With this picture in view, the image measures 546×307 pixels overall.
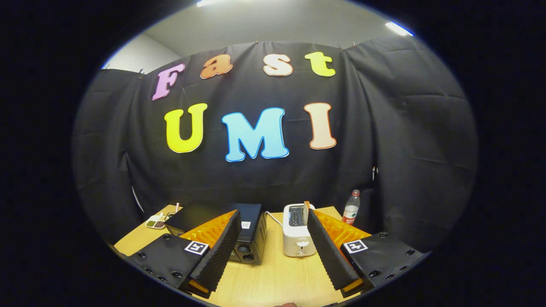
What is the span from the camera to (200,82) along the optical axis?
67.6 centimetres

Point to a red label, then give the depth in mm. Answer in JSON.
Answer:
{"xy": [351, 209], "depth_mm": 474}

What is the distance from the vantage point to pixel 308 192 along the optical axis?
2.611ft

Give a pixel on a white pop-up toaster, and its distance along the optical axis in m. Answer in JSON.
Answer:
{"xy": [297, 236], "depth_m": 0.337}

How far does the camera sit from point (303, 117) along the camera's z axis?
2.487 ft

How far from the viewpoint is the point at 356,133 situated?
76.9cm

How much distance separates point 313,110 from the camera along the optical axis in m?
0.757

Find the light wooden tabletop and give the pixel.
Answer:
[273,277]

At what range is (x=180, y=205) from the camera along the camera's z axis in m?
0.712

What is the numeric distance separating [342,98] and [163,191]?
56.57 inches

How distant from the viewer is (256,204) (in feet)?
1.634

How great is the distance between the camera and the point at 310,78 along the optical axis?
2.436ft

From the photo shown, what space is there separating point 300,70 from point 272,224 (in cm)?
106.1

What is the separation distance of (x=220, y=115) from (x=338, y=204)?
971 millimetres

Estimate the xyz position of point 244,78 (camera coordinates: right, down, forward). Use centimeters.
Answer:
(-20.1, -55.0, 70.9)

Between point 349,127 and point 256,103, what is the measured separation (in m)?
0.593

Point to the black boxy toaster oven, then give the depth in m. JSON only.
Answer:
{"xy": [249, 236], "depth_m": 0.289}

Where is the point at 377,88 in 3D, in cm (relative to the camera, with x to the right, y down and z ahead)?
(68.3, -52.7, 61.8)
